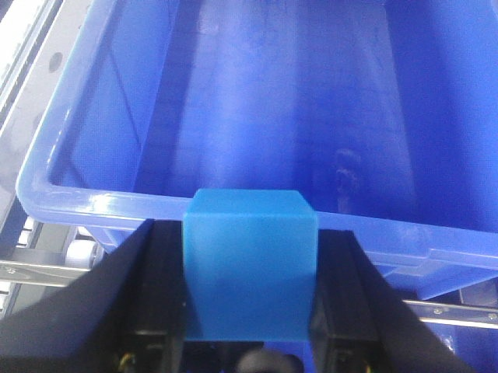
Operator: in the frame, does the blue bin @ (356, 104) sit left or right of the blue block @ (250, 240)?
Robot: right
Operator: Thinking about the blue bin @ (356, 104), would the blue block @ (250, 240) need to go farther away from the camera or closer to the camera to end up in the same spot?
Robot: farther
Operator: For moving the blue block @ (250, 240) to the blue bin @ (356, 104), state the direction in the image: up or down.
Robot: up
